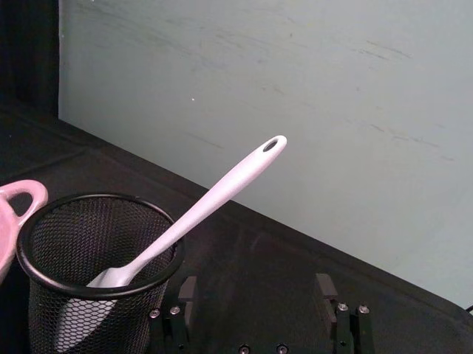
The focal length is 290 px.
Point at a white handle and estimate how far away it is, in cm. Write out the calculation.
Pixel: (242, 175)
Edges: (128, 269), (285, 138)
Apparent span = √((285 - 128)² + (269 - 138)²) = 204 px
Actual span ≈ 13.3 cm
Distance = focal length × actual span / apparent span = 290 × 13.3 / 204 = 18.9 cm
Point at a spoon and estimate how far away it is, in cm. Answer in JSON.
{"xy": [72, 331], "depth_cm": 15.4}
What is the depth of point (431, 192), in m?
0.65
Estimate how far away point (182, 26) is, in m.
0.69
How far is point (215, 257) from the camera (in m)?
0.33
